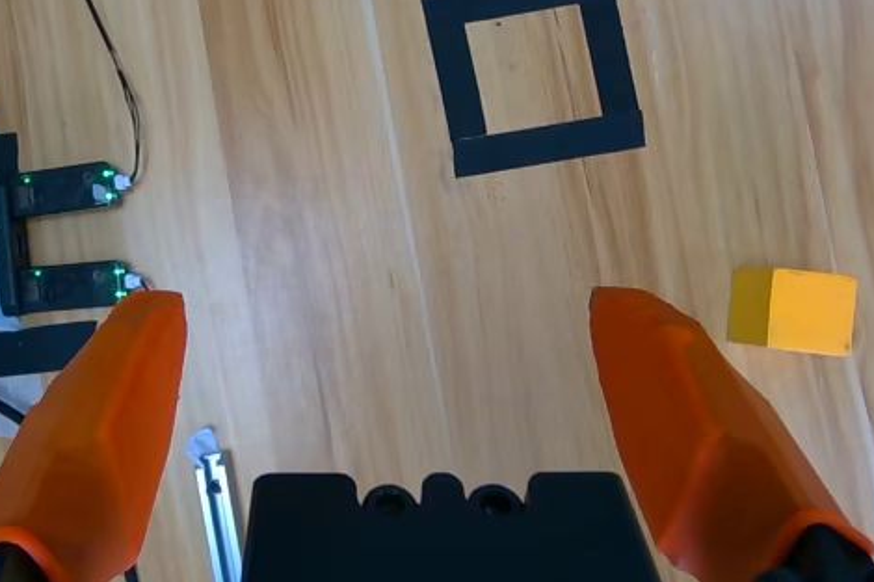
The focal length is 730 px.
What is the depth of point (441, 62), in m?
0.388
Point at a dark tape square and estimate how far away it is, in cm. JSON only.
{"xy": [532, 66], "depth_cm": 38.7}
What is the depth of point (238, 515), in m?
0.379
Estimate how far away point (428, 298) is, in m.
0.383
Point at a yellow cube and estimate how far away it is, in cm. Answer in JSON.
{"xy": [793, 311], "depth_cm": 34.0}
